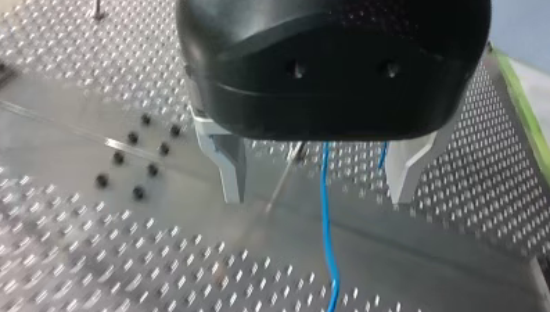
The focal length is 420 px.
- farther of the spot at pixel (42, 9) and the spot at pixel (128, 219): spot at pixel (42, 9)
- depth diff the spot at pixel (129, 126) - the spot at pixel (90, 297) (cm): 12.9
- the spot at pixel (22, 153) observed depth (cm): 35.0
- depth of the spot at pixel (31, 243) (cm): 29.8
